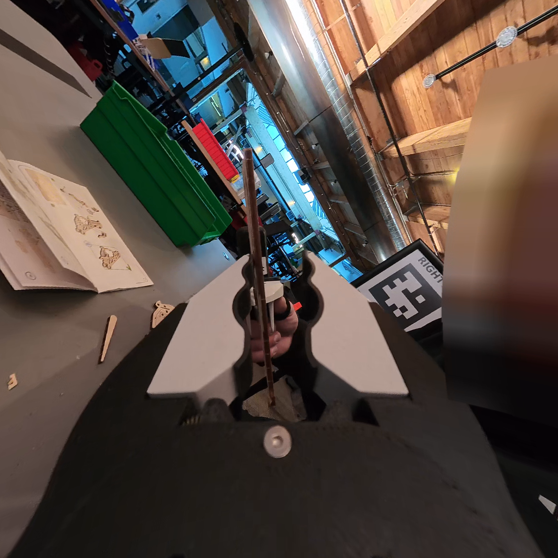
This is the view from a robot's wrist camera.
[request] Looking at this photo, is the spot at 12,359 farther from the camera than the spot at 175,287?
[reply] No
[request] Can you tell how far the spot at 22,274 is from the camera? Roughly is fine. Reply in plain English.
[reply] Depth: 0.16m.
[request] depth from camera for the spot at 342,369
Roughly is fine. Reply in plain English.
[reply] 0.07m, roughly.
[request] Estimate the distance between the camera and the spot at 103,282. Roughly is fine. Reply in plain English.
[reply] 0.25m or so.
